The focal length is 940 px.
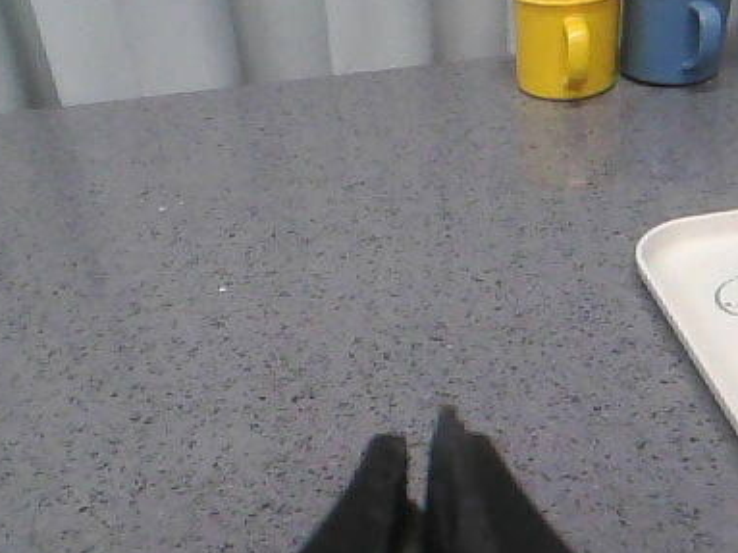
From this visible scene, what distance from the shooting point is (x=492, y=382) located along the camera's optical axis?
15.17 inches

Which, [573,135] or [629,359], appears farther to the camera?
[573,135]

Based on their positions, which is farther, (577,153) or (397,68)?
(397,68)

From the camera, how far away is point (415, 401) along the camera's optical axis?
381 mm

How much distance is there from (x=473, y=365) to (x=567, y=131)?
23.9 centimetres

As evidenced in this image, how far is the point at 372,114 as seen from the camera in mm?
639

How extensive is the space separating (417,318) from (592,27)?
26.6 centimetres

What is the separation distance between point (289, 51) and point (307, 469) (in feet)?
1.407

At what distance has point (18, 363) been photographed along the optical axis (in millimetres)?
438

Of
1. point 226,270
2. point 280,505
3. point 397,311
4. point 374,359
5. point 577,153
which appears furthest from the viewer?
point 577,153

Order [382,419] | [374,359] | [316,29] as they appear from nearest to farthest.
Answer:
[382,419], [374,359], [316,29]

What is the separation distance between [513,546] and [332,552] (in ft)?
0.056

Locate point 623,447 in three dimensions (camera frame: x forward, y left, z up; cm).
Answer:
(34.4, -9.4, -6.4)

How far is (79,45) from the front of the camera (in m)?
0.685

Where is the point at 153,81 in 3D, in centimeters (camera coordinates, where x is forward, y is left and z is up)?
(70.2, 15.6, 14.1)

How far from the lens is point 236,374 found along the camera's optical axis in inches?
16.14

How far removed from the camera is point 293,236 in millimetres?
509

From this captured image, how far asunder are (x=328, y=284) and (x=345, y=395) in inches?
3.49

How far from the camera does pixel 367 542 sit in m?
0.092

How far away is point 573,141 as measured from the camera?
570 millimetres

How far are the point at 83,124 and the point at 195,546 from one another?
0.421 m

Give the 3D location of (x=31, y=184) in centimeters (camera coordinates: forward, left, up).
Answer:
(60.0, 20.6, 5.7)

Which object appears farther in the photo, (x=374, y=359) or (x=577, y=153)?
(x=577, y=153)
